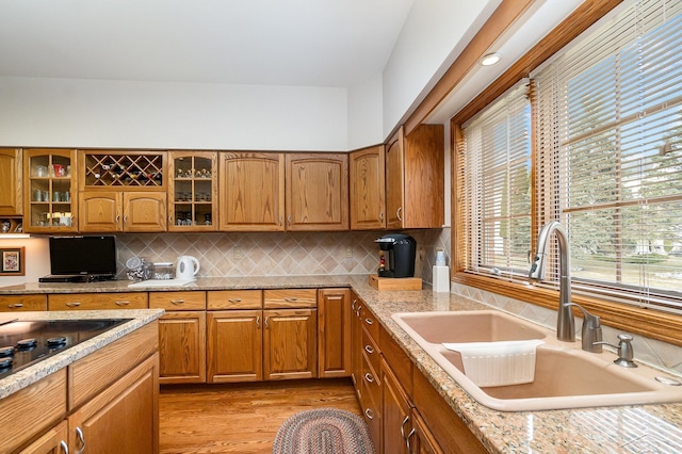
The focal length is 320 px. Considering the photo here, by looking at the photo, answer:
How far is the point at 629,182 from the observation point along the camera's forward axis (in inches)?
39.9

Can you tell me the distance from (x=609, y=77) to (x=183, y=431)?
2873 mm

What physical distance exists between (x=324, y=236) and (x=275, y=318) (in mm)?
960

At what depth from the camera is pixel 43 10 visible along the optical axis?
1.97 meters

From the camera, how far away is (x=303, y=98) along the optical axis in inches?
120

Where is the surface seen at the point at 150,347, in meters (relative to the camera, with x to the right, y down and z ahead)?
(-0.91, 0.58, 1.51)

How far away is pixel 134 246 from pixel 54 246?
1.95ft

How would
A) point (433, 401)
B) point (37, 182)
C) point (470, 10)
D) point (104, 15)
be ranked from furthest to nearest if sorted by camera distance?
point (37, 182) > point (104, 15) > point (470, 10) > point (433, 401)

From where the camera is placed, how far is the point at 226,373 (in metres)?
2.58

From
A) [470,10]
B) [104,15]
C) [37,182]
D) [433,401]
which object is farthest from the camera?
[37,182]

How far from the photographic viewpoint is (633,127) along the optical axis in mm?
992

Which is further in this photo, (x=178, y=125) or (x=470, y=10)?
(x=178, y=125)

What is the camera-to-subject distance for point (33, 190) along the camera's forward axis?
2.76 metres

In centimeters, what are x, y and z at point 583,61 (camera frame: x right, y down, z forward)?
(90, -61, 117)

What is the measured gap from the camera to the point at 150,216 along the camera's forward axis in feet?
9.15

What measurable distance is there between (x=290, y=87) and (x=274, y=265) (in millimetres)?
1737

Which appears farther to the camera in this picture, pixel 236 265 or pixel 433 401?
pixel 236 265

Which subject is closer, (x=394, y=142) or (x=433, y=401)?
(x=433, y=401)

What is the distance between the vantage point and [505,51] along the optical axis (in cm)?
136

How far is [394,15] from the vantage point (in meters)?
2.01

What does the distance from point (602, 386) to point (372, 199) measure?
2021mm

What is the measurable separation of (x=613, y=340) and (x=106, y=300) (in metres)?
3.10

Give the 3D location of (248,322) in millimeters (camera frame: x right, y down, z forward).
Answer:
(-755, 781, 2598)
